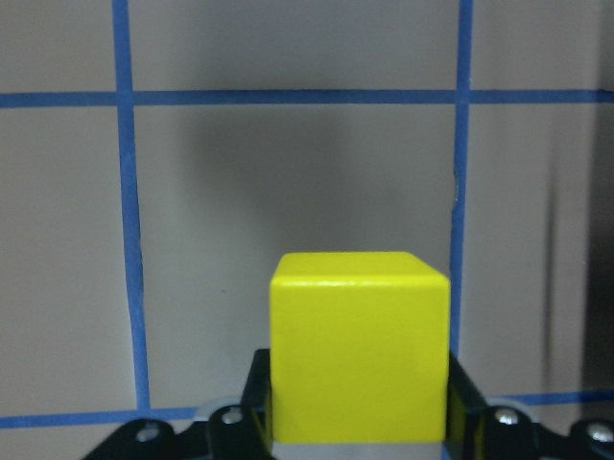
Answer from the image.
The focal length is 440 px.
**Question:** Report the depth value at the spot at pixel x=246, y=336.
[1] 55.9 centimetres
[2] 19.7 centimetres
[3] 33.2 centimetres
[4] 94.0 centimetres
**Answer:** [3]

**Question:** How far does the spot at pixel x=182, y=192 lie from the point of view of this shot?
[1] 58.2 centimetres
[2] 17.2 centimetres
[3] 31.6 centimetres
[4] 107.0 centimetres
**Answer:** [3]

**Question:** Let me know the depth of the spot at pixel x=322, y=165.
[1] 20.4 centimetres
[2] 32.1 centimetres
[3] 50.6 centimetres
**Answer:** [2]

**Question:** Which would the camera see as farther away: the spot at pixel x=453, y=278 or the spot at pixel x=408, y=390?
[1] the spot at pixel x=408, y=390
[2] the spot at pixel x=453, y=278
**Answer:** [2]

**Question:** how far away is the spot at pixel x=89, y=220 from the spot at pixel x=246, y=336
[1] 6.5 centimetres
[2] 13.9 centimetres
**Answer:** [2]

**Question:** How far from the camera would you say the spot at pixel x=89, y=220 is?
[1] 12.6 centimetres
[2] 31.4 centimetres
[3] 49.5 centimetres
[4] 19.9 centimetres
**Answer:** [2]

